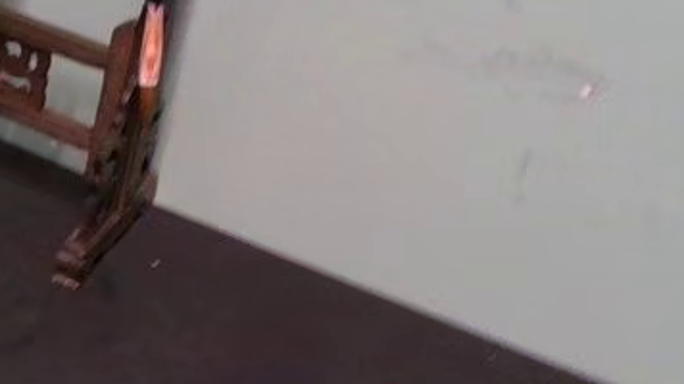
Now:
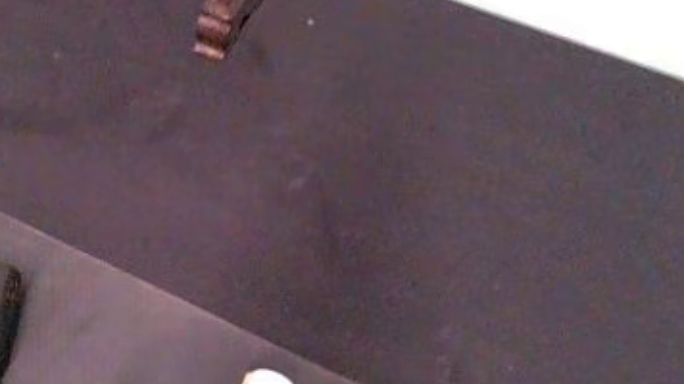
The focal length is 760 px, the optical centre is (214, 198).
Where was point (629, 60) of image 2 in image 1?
[413, 307]
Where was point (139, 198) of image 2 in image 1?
out of view
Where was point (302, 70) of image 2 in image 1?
[144, 301]
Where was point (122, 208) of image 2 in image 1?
out of view
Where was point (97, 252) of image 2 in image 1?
out of view
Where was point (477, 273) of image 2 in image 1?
out of view
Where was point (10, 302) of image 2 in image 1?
out of view
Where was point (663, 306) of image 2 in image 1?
out of view
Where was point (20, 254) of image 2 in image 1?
out of view
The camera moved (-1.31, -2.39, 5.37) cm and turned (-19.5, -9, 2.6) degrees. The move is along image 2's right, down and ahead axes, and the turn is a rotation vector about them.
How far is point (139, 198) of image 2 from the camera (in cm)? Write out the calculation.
Match in image 1: out of view, so can't triangulate
Estimated depth ≈ 27.2 cm
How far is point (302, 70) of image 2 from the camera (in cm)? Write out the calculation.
Match in image 1: (144, 301)
Lens distortion: small
With the camera's turn undone = (144, 301) rotated by (19.5, 9, -2.6) degrees = (263, 39)
Disparity in x = 263 - 302 = -39 px
Pixels from centre = 263 - 214 = 49 px
Depth = (focal length * move right - pixels from centre * move ahead) / disparity = (760 * (-1.31) - 49 * 5.37) / (-39) = (-995.6 - 263.13) / (-39) = -1258.73 / (-39) = 32.3 cm
